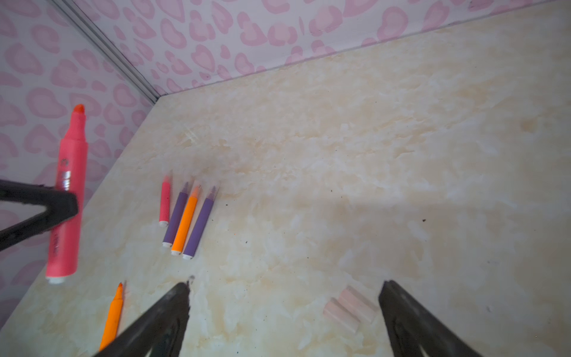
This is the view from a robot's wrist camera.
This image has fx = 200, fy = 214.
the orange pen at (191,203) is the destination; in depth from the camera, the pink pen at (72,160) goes farther
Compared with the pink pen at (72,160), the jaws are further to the right in the image.
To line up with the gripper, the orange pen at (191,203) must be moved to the right in this image.
